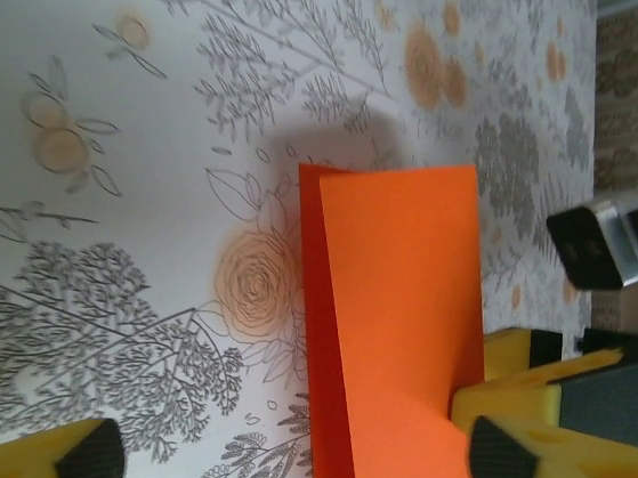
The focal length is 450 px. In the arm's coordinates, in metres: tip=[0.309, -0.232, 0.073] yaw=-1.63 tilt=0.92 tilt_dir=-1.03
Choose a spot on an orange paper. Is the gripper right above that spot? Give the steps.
Orange paper: at (393, 273)
Where the gripper would land: (152, 393)
Error right in the image ≈ 0.077 m
Error up in the image ≈ 0.035 m
Image right, in the arm's axes = (cos(yaw), sin(yaw)) = (cos(-1.63), sin(-1.63)) = (-0.059, -0.998)
Image up, in the arm's axes = (-sin(yaw), cos(yaw)) = (0.998, -0.059)
Move = error right * image right + error up * image up = 0.077 * (-0.059, -0.998) + 0.035 * (0.998, -0.059) = (0.030, -0.079) m
Target = tip + move = (0.309, -0.232) + (0.030, -0.079) = (0.339, -0.311) m
Distance to move = sqrt(0.030^2 + (-0.079)^2) = 0.085 m
Lined up (within 0.02 m)? 0.085 >= 0.02, so no
